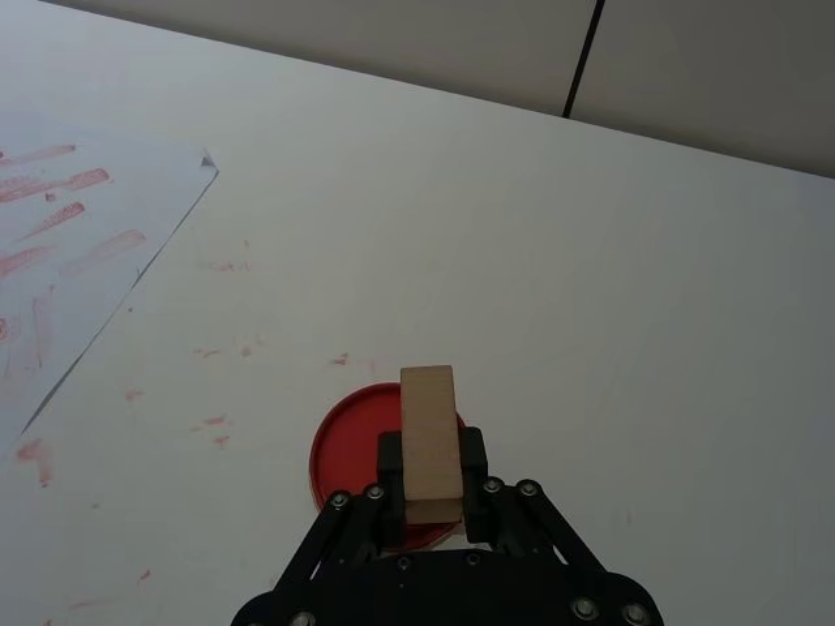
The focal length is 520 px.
**Question:** How long is the stamp at [429, 450], as best you can tell?
A: 49 mm B: 82 mm C: 30 mm D: 136 mm
**Answer:** A

**Question:** open gripper how much for the stamp at [429, 450]? A rough figure will do.
**Answer:** 18 mm

**Question:** From this vantage point, how far off is the stamp at [429, 450]?
A: 76 mm B: 159 mm C: 332 mm
**Answer:** B

